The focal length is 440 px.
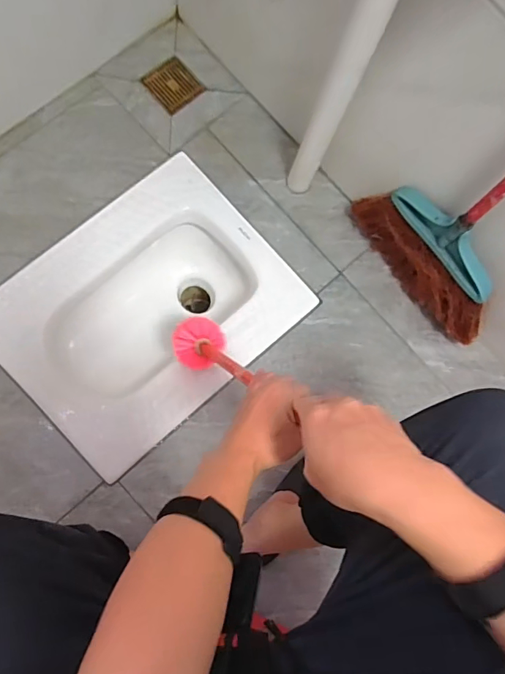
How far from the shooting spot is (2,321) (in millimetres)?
805

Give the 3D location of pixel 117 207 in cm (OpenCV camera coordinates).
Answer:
(-26.9, -23.8, 91.1)

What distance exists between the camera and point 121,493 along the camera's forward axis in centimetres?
73.9

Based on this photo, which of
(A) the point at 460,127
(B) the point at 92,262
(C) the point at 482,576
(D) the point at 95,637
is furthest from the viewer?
(B) the point at 92,262

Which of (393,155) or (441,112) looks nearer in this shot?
(441,112)

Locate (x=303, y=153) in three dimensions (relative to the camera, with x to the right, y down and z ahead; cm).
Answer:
(8.7, -32.0, 91.7)

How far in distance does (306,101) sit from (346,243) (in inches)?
10.17

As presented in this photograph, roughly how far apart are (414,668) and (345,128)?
866 mm

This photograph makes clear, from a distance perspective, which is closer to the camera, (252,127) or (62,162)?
(62,162)

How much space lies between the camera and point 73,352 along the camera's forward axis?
839 millimetres

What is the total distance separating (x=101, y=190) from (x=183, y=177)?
0.164 metres

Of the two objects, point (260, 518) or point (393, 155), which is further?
point (393, 155)

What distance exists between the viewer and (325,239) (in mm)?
971

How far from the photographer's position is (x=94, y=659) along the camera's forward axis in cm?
22.2

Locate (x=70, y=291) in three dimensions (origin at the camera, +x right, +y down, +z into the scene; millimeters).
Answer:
(-352, -76, 851)

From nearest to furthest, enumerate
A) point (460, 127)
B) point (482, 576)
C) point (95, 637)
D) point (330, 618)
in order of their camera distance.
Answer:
point (95, 637) → point (482, 576) → point (330, 618) → point (460, 127)

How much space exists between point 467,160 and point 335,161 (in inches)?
10.58

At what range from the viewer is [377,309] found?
3.116 feet

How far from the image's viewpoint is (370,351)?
0.916 meters

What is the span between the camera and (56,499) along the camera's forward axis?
0.709 m

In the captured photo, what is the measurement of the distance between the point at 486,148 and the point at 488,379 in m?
0.429

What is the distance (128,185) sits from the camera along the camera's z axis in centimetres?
93.2

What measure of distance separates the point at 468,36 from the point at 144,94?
0.592 m
